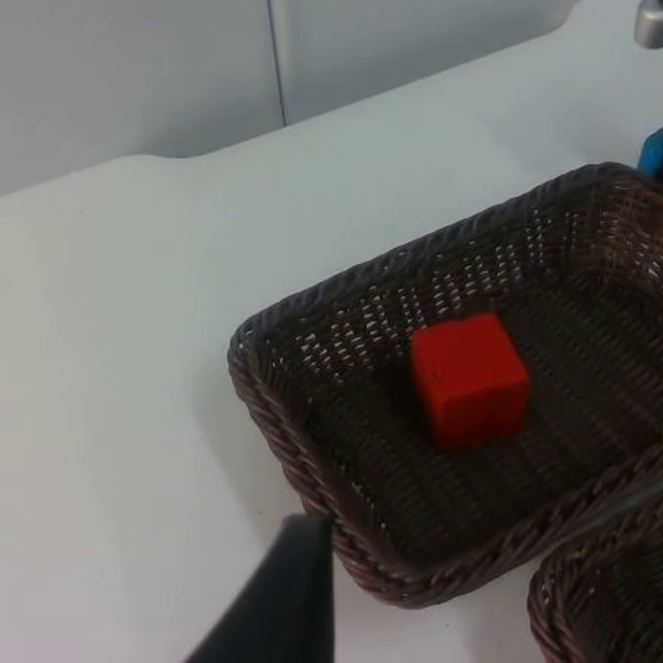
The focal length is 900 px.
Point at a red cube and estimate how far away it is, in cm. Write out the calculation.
Position in the image: (470, 380)
Opposite edges: (455, 320), (487, 441)
Size in pixels = √((487 − 455)² + (441 − 320)²) = 125 px
True size ≈ 7.0 cm
Depth = focal length × true size ÷ size in pixels = 900 × 7.0 ÷ 125 = 50.4 cm
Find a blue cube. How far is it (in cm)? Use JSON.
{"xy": [656, 151], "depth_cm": 61.1}
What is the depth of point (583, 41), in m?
0.780
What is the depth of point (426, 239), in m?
0.534
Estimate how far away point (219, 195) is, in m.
0.668
